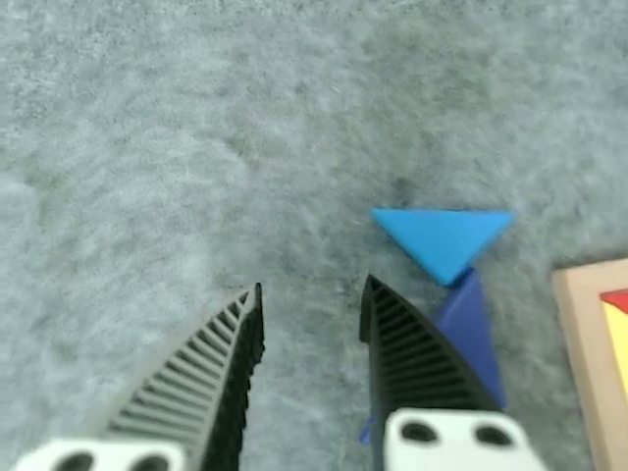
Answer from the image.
### Where along the depth axis is the light blue triangle at pixel (443, 235), counting from the camera? No need to be exact.
147 mm

### camera to the spot at (59, 359) distance pls
No need to be exact.
148 mm

### Give the depth of the spot at (416, 220) relative to the camera. No need to be exact.
147 mm

### From the viewpoint of this shot, is the spot at (313, 414) under 68 mm away? (yes/no)
no

### Compute the depth of the spot at (177, 119) in camera coordinates. No need to be exact.
162 mm

### What's the range from the camera to the spot at (605, 244)? No need to be exact.
156 mm

### Please tell me the depth of the spot at (347, 195) as seen from the camera. No need to be exact.
157 mm

